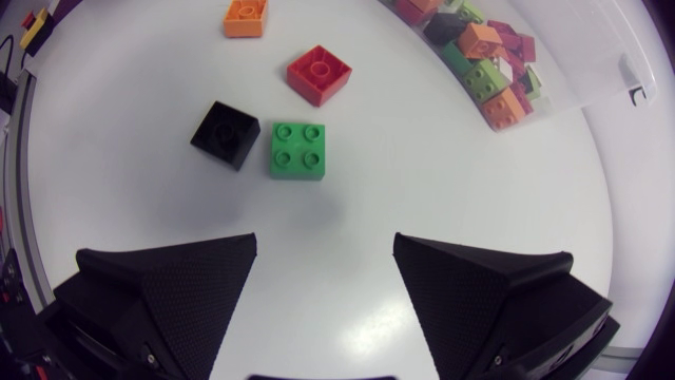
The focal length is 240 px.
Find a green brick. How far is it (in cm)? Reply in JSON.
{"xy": [297, 149], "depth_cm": 13.7}
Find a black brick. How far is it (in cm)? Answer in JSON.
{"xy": [224, 134], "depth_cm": 13.1}
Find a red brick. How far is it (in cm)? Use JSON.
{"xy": [319, 74], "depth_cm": 15.8}
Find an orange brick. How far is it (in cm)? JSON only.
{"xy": [244, 16], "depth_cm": 15.2}
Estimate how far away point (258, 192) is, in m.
0.147
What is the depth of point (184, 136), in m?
0.146
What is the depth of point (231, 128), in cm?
13.1
